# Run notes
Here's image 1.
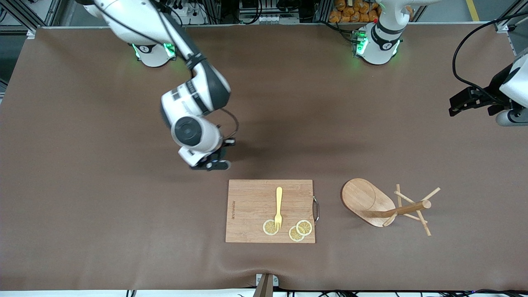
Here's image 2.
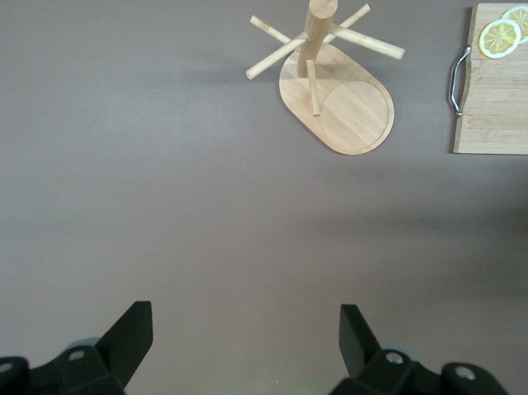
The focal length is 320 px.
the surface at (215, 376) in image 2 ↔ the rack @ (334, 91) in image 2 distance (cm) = 62.7
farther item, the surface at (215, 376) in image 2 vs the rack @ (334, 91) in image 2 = surface at (215, 376) in image 2
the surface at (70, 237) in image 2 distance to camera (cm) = 63.3
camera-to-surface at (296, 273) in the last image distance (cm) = 62.8
